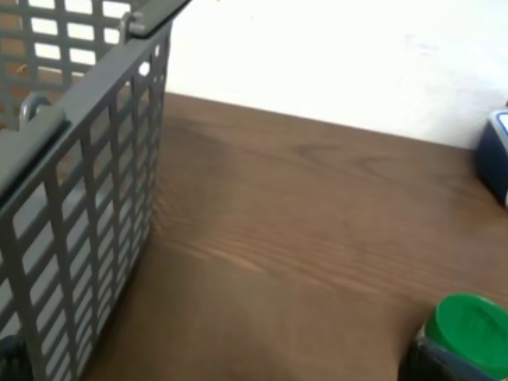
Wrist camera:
Would a 8 cm advance of the TCP along its approach vector fall short of the green round lid? (yes/no) -> yes
can u tell if the green round lid is left or right of gripper -> right
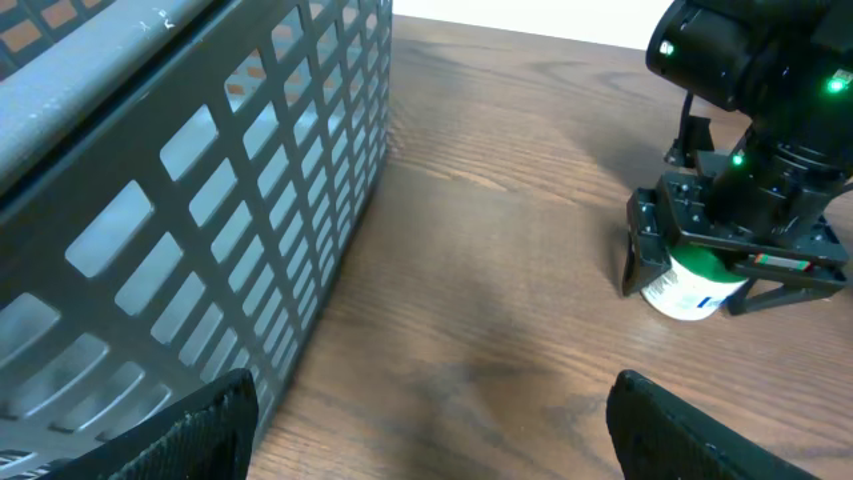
Would a 10 cm advance of the TCP along its approach vector fall short of the green round lid? (yes/no) -> yes
can u tell if the green round lid is left or right of gripper -> right
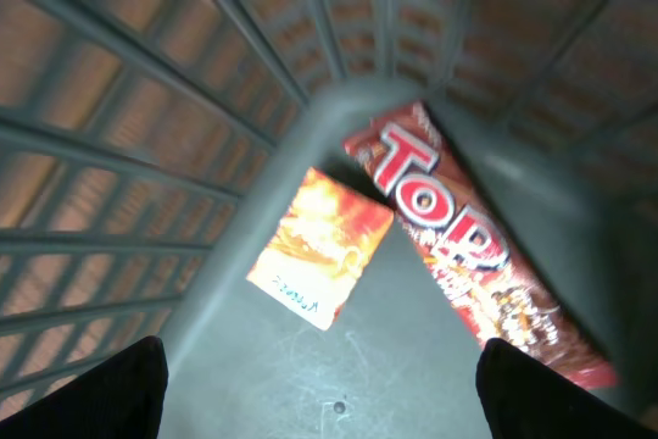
Would a 14 cm advance of the TCP along its approach vector fall short of the red-orange snack bar at (506, 306)? (yes/no) -> no
can u tell if the red-orange snack bar at (506, 306) is left or right of gripper -> right
